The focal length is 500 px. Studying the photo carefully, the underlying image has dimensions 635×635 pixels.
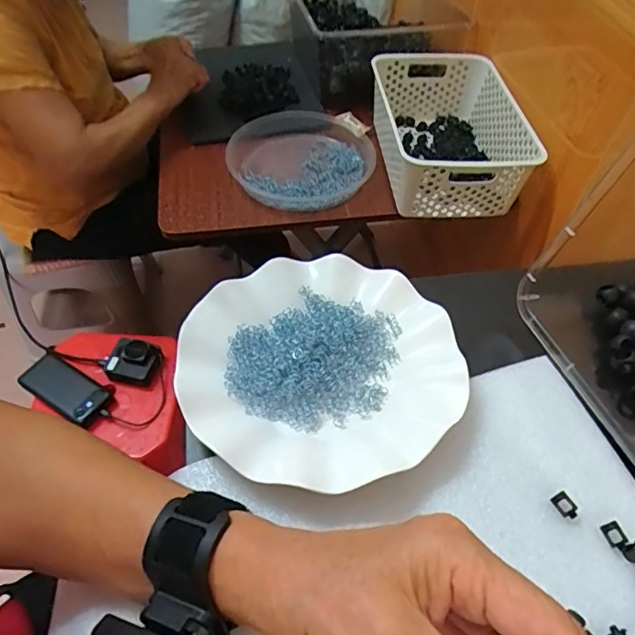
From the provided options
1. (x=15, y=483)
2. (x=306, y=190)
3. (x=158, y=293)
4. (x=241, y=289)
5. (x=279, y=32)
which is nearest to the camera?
(x=15, y=483)

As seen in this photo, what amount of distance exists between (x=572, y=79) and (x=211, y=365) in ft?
2.050

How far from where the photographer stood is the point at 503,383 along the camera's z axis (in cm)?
34.3

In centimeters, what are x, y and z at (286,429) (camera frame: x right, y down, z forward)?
(-1.9, 7.1, 31.9)

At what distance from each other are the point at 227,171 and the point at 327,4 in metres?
0.468

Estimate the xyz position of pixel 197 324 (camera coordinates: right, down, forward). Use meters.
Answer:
(-0.084, 0.005, 0.356)

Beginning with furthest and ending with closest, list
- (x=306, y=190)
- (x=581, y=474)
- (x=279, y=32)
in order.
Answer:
1. (x=279, y=32)
2. (x=306, y=190)
3. (x=581, y=474)

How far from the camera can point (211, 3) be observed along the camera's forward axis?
5.329 feet

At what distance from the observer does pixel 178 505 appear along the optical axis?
9.33 inches

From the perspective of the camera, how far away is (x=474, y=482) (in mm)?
302

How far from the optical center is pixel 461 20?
2.888 ft

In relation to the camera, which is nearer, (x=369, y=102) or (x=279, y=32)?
(x=369, y=102)

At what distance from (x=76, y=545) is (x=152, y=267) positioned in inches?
37.01

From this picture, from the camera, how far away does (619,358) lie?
0.341 m

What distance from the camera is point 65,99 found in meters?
0.760

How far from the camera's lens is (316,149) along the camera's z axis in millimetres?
857

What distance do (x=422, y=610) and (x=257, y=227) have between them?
65.6 centimetres

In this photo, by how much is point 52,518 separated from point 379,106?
778mm

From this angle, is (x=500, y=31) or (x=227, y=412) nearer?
(x=227, y=412)

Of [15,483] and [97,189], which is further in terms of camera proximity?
[97,189]

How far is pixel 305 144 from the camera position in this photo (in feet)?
2.847

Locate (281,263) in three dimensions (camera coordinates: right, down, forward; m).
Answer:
(-0.028, -0.042, 0.392)

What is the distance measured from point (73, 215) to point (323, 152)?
1.502 ft
